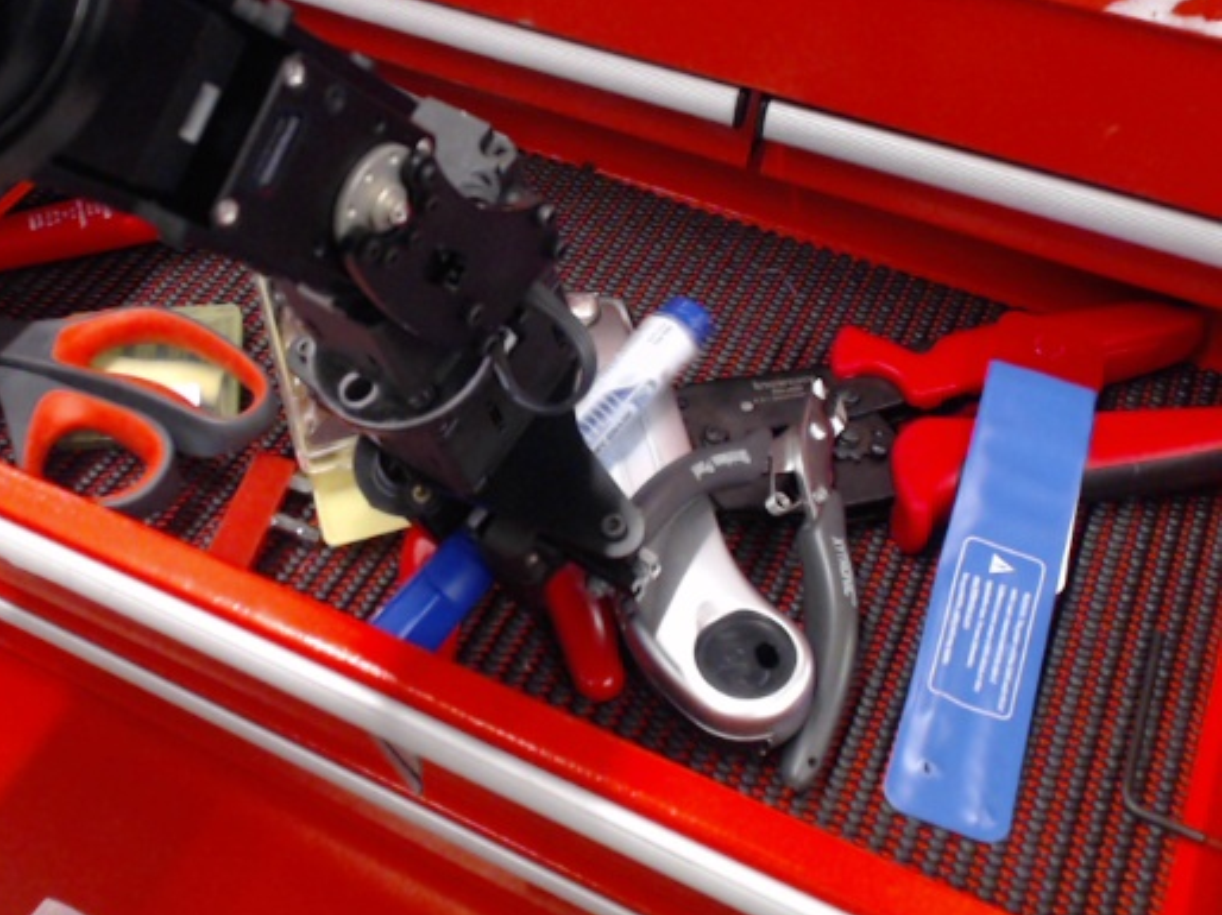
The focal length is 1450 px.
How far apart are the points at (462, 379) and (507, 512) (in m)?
0.046
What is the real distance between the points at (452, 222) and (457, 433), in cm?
7.1
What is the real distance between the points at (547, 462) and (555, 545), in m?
0.022
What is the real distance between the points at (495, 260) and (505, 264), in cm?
0.4
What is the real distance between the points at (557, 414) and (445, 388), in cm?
5.0
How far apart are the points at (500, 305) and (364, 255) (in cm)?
5.2
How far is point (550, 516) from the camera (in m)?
0.320
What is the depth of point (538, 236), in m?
0.276
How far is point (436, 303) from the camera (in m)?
0.255
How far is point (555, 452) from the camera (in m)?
0.328
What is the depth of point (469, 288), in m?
0.263
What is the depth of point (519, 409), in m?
0.327
